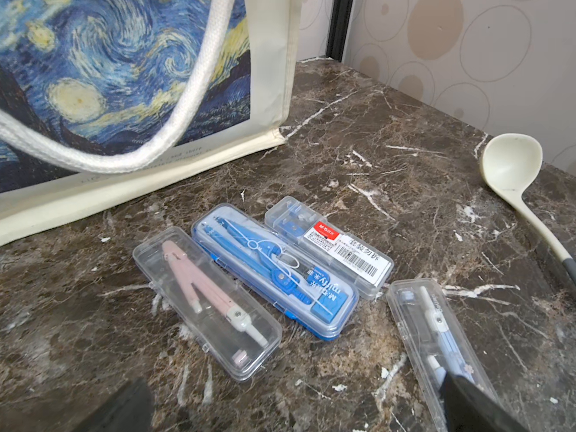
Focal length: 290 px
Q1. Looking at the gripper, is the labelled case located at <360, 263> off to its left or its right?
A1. Right, that's it.

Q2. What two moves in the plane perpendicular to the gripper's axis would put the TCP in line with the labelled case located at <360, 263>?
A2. Go 57 mm right and 52 mm down.

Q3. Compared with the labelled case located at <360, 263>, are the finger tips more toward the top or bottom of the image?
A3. The finger tips are closer to the bottom edge than the labelled case located at <360, 263>.

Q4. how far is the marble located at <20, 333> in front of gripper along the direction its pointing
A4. 89 mm along the approach axis.

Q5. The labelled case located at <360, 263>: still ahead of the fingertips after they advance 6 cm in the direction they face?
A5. Yes.

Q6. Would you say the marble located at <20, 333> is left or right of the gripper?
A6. Should be left.

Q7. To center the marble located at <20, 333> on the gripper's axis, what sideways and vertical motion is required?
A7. Move 195 mm left and 68 mm down.

